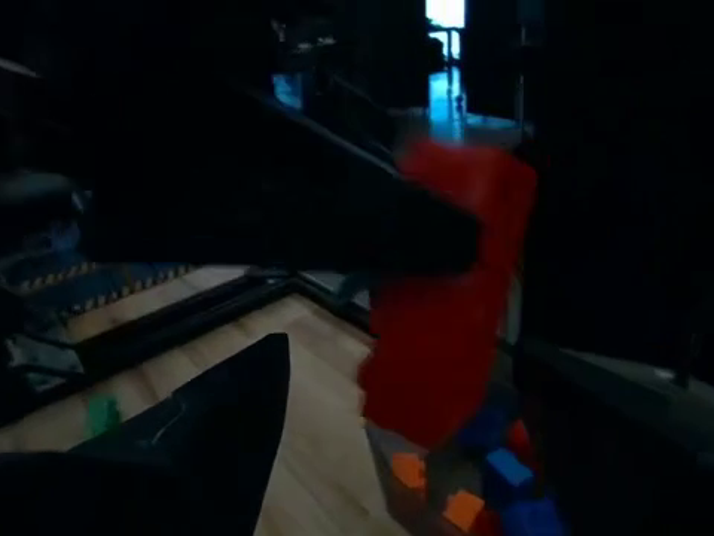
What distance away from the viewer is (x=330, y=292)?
2.100 ft

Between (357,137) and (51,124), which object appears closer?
(51,124)

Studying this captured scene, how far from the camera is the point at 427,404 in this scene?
0.120 m

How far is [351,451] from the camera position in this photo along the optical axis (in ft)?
1.403

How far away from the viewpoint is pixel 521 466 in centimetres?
35.5

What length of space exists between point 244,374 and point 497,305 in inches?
2.52

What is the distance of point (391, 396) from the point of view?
122 mm

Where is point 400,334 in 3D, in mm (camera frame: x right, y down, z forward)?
(11, 16, 118)

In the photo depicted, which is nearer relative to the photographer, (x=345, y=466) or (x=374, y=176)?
(x=374, y=176)

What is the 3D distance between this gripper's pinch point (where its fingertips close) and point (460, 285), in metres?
0.020

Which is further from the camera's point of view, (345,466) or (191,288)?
(191,288)

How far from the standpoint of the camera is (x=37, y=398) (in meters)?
0.511

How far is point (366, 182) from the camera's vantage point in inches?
3.83

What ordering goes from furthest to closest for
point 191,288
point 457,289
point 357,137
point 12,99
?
point 191,288 > point 357,137 > point 457,289 > point 12,99

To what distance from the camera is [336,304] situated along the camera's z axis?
2.013 feet

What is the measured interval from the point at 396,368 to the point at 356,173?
5.1 cm

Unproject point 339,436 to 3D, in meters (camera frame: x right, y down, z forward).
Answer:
(-0.015, 0.156, 0.445)

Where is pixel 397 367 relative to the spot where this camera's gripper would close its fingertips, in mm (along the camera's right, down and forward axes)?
(-1, 5, 11)

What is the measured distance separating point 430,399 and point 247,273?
62.1 centimetres

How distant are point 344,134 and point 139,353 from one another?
0.513 metres

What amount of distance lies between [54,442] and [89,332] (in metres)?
0.183

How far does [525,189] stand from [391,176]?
0.043m

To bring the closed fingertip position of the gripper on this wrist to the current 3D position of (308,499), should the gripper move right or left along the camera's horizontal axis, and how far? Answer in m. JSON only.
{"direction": "left", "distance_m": 0.051}

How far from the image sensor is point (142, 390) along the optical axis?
52.8 centimetres

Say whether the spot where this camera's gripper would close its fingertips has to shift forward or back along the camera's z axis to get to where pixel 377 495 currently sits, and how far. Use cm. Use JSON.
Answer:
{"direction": "forward", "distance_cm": 27.6}

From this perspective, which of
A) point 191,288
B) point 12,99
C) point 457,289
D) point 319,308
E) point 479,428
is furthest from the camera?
point 191,288

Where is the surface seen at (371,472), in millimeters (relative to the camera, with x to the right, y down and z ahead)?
(12, 173, 406)
